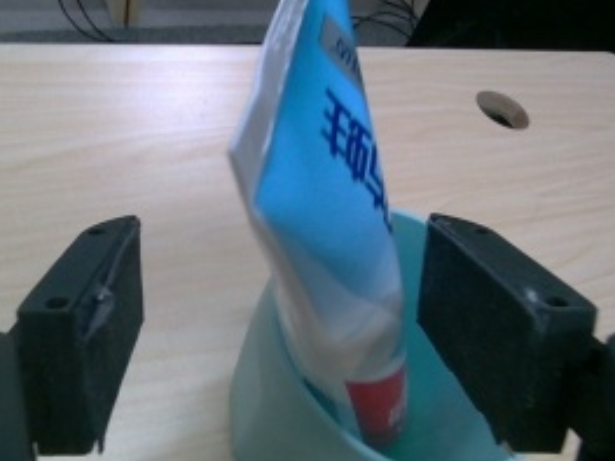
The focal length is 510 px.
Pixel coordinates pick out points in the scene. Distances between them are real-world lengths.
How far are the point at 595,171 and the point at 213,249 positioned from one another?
1.103ft

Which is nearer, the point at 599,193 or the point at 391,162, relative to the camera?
the point at 391,162

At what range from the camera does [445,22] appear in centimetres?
143.9

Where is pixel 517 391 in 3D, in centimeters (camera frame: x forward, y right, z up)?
(7.9, 3.0, -2.4)

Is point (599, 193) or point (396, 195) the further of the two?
point (599, 193)

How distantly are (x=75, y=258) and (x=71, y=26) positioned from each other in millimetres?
1442

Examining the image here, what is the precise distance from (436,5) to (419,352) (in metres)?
1.38

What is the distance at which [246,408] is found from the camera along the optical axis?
17.9 centimetres

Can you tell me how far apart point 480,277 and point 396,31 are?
2005 mm

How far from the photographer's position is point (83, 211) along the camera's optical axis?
0.827 feet

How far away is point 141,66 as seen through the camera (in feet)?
1.10

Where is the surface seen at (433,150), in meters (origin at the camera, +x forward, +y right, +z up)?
(0.388, 0.091, 0.059)

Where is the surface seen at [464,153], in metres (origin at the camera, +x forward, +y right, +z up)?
(0.398, 0.115, 0.058)

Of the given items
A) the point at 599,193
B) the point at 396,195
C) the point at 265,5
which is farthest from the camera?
the point at 265,5

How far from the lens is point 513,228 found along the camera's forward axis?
0.36m

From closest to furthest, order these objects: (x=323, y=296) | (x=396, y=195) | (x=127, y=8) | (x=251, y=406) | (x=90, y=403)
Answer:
(x=90, y=403)
(x=323, y=296)
(x=251, y=406)
(x=396, y=195)
(x=127, y=8)

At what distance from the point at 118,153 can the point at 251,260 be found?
0.10 m

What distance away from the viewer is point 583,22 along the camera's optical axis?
4.206 ft

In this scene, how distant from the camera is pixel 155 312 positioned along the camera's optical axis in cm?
23.4

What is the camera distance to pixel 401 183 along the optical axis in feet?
1.15

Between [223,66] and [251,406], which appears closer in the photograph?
[251,406]

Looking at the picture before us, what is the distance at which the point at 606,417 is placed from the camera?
7.2 cm

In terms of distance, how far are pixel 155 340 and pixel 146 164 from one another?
0.359ft
